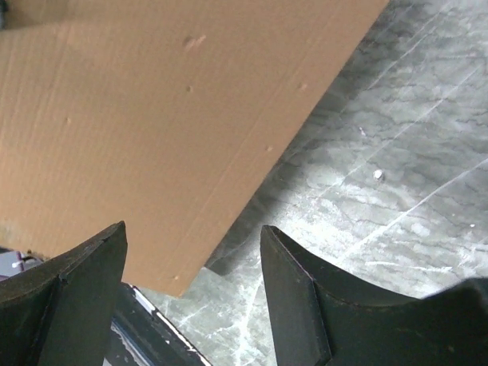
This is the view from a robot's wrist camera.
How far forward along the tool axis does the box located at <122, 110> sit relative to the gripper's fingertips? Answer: 0.069 m
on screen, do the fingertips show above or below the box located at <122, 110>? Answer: Below
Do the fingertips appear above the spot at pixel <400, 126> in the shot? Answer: No
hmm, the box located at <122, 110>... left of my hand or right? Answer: Left
